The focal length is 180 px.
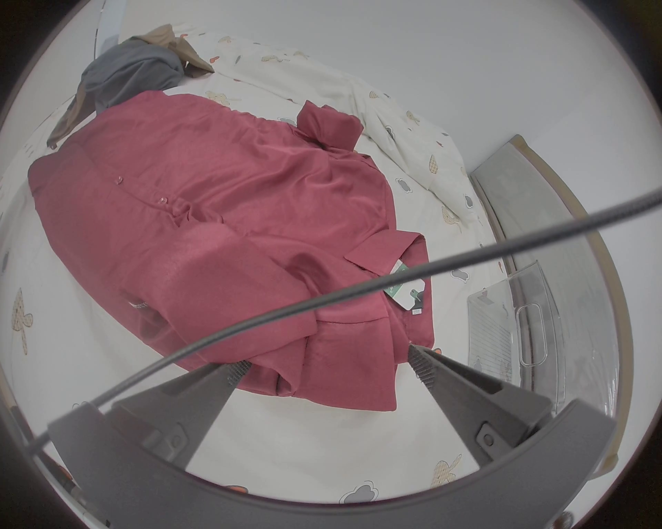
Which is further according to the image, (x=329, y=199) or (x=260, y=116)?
(x=260, y=116)

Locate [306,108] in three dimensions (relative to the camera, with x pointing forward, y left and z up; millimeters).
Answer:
(245, 42, 270)

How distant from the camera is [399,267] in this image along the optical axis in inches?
8.48

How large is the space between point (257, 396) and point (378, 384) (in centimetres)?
10.3

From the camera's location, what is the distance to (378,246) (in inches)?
8.53

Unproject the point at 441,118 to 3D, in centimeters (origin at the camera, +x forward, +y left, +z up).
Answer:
(66.3, -57.2, 75.4)

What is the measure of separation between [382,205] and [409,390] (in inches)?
10.33

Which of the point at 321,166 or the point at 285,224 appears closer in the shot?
the point at 285,224

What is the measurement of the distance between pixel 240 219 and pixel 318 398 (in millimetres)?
183

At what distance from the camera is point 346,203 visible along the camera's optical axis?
241 millimetres

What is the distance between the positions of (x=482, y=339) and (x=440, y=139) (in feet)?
2.564

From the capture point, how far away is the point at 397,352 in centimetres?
15.6

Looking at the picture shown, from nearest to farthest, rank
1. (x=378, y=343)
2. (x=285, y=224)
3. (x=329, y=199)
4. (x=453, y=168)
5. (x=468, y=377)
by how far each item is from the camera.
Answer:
(x=468, y=377) → (x=378, y=343) → (x=285, y=224) → (x=329, y=199) → (x=453, y=168)

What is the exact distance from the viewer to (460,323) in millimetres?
259

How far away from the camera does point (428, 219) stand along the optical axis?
34.4cm

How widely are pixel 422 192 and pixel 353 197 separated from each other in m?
0.255

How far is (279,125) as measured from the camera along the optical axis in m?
0.266

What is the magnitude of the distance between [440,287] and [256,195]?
0.305m

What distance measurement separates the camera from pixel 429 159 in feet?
1.189

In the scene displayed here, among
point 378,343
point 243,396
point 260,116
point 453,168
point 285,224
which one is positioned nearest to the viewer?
point 243,396

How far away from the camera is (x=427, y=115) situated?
668 mm

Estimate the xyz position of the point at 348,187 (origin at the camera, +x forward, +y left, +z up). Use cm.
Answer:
(25.9, -2.8, 11.8)
